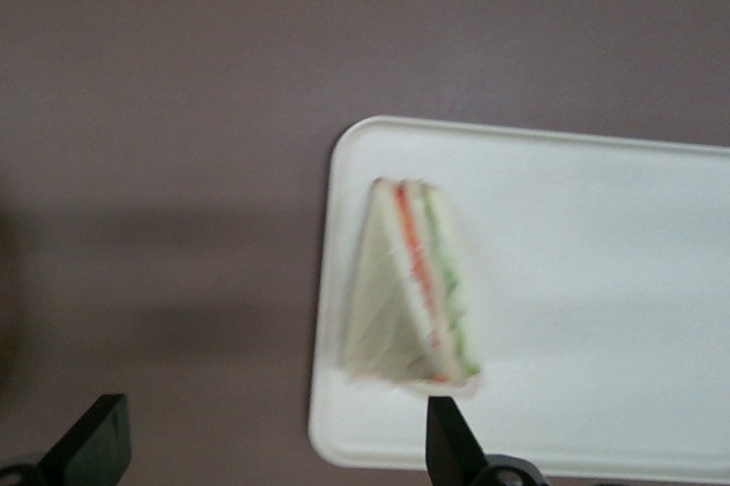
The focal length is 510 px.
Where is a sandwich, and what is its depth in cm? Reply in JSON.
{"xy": [408, 331], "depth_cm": 35.1}
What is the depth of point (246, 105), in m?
0.36
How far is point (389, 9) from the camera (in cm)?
35.1
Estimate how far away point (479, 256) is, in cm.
38.1
